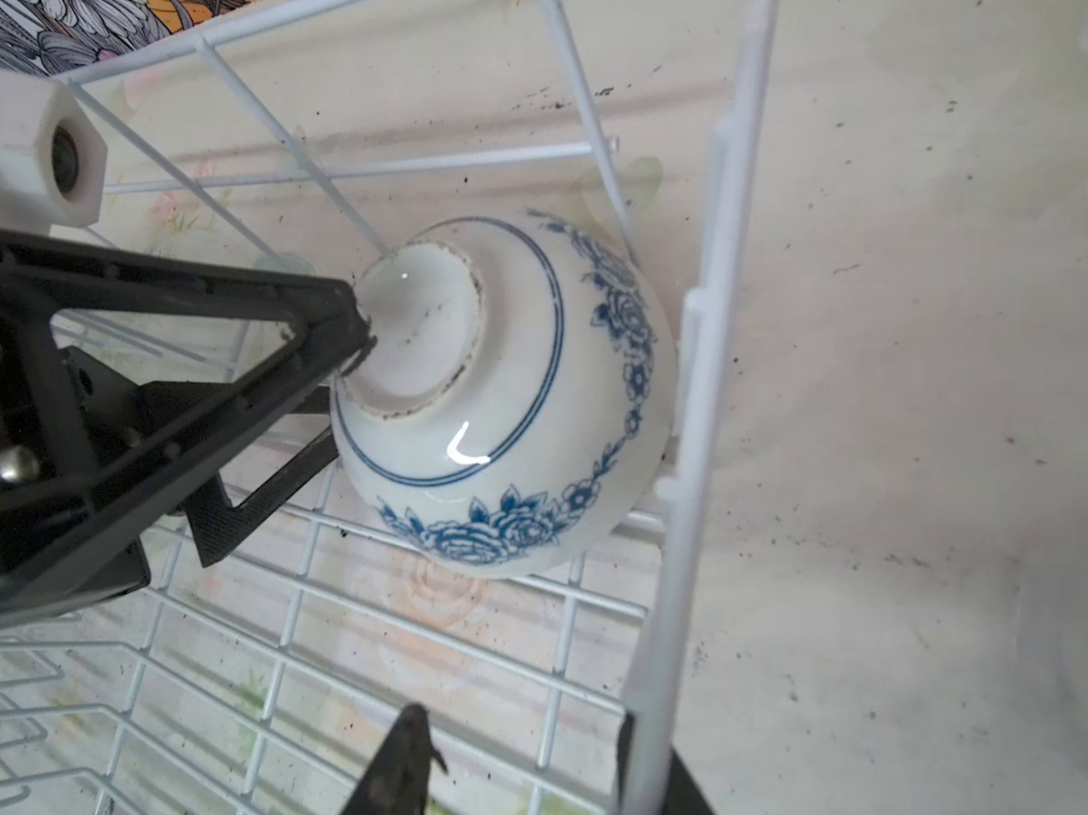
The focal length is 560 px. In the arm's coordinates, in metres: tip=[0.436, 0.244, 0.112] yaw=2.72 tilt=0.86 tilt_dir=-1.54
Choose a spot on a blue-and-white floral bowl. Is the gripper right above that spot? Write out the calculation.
Blue-and-white floral bowl: pixel (500, 414)
Spot straight below the gripper: (655, 664)
Gap right in the image ≈ -0.015 m
Gap up in the image ≈ 0.061 m
Image right, in the arm's axes = (cos(yaw), sin(yaw)) = (cos(2.72), sin(2.72)) = (-0.912, 0.409)
Image up, in the arm's axes = (-sin(yaw), cos(yaw)) = (-0.409, -0.912)
Move = gap right * image right + gap up * image up = -0.015 * (-0.912, 0.409) + 0.061 * (-0.409, -0.912) = (-0.011, -0.062) m
New position = tip + move = (0.436, 0.244) + (-0.011, -0.062) = (0.425, 0.182) m
Distance to move = sqrt((-0.011)^2 + (-0.062)^2) = 0.063 m
Lined up (within 0.02 m)? 0.063 >= 0.02, so no
